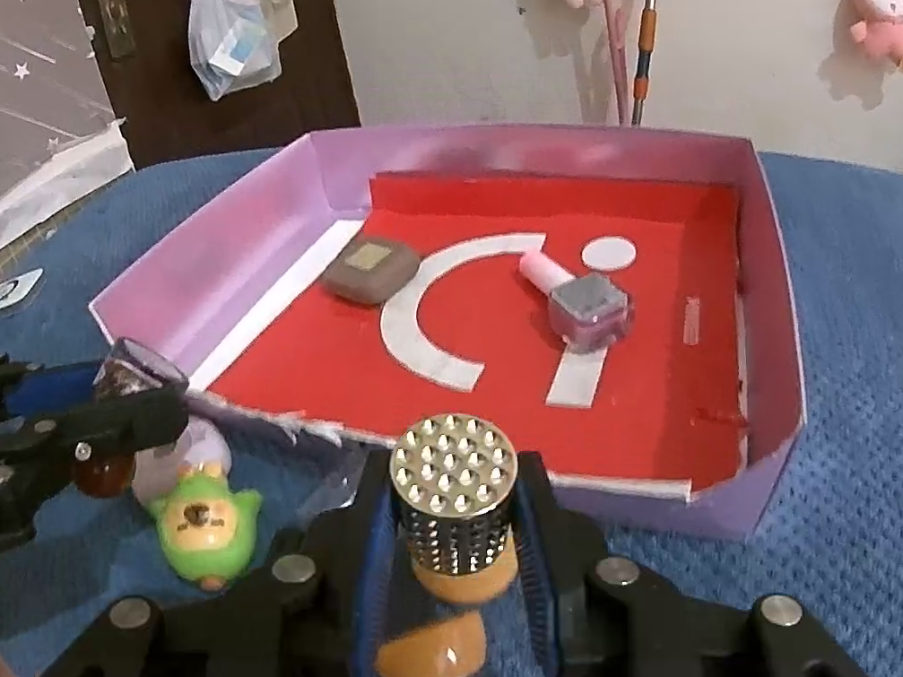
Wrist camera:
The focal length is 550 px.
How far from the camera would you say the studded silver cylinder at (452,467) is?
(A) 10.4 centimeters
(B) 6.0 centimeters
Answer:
A
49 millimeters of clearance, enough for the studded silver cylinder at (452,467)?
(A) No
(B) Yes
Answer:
B
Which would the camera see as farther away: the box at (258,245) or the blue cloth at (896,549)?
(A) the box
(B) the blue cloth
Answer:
A
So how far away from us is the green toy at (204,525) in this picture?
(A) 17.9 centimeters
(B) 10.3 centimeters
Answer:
A
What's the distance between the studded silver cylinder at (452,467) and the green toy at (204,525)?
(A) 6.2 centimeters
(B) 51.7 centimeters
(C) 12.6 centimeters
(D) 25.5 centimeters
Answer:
C
